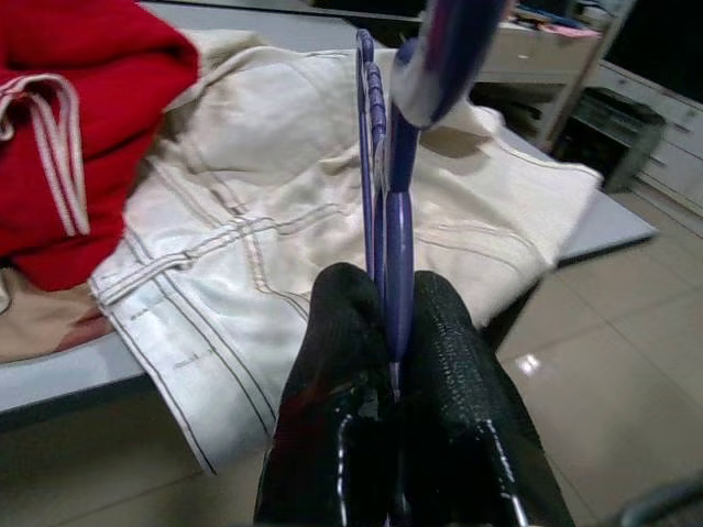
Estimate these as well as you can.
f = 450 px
Locate the white jacket with one point.
column 286, row 210

How far off is the spot at pixel column 107, row 56 from whoever took this picture? (in centimeters) A rough figure will do. Say it as you would aloud.
twenty-eight centimetres

How far away from the viewer does the spot at pixel column 109, row 314 sit? (in centimeters) A rough figure will do. Say it as you would aloud.
twenty-two centimetres

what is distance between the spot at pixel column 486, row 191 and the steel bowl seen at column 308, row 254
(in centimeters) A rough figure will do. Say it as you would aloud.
steel bowl not found

